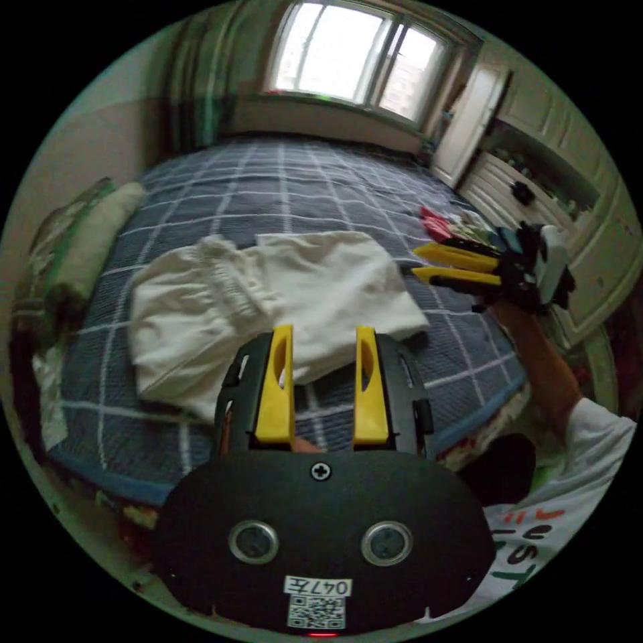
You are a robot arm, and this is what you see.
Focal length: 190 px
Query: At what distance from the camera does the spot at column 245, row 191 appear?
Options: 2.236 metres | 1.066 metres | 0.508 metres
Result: 0.508 metres
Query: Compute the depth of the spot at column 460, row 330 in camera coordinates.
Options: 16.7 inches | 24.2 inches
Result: 16.7 inches
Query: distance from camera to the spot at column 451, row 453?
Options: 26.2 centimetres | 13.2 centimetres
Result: 26.2 centimetres
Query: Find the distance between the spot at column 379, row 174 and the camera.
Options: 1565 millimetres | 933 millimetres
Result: 933 millimetres
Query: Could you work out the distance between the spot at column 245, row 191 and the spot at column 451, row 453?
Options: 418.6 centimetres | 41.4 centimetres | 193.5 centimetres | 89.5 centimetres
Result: 89.5 centimetres
